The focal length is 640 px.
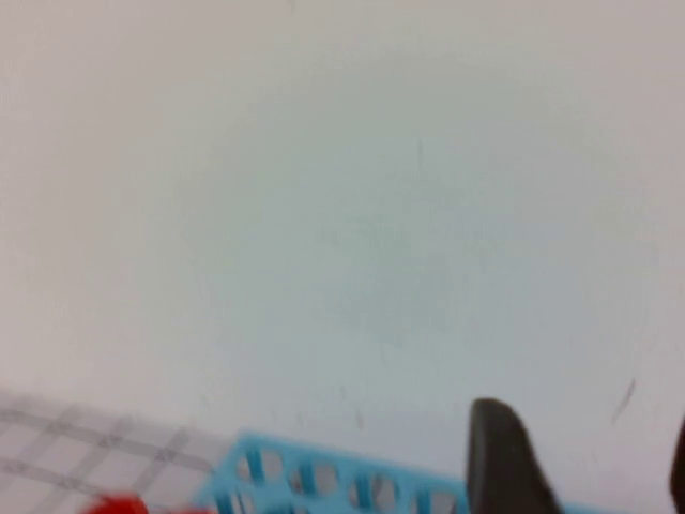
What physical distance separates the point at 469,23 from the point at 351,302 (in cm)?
14.6

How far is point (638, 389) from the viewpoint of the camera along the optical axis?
0.960 ft

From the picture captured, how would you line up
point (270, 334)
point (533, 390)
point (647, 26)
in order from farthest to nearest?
1. point (270, 334)
2. point (533, 390)
3. point (647, 26)

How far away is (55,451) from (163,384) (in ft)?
0.285

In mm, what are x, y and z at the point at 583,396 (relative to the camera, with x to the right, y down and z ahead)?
(116, 61, 304)

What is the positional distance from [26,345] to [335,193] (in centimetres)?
28.3

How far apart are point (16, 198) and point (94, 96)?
4.19 inches

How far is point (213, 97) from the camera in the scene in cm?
31.7

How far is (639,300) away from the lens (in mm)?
276

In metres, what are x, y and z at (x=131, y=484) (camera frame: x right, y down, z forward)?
(-0.124, 0.133, 0.397)

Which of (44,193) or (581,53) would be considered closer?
(581,53)

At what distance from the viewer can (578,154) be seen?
260 millimetres

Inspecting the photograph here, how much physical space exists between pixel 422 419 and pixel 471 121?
0.162 m

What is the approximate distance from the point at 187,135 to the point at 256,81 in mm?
50

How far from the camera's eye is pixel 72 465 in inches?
16.40

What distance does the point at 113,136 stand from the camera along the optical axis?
0.352 meters

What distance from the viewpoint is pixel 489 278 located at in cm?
29.6

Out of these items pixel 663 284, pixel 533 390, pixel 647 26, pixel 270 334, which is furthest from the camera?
pixel 270 334

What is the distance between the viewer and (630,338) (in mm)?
284

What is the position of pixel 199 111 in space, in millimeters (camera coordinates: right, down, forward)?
(-67, -77, 323)

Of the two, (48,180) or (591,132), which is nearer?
(591,132)

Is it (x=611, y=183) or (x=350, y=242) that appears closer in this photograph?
(x=611, y=183)

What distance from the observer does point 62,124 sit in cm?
36.4
